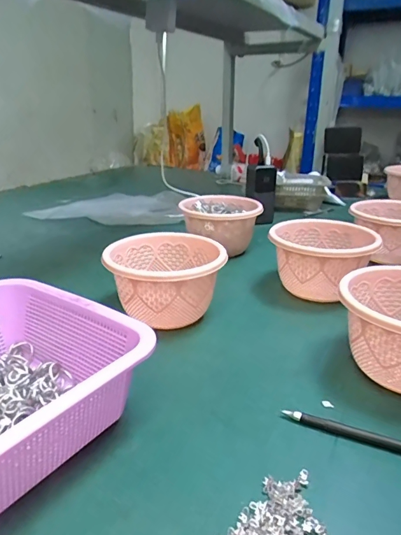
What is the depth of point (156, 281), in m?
0.475
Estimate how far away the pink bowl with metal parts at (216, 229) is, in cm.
74.8
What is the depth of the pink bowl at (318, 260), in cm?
58.9
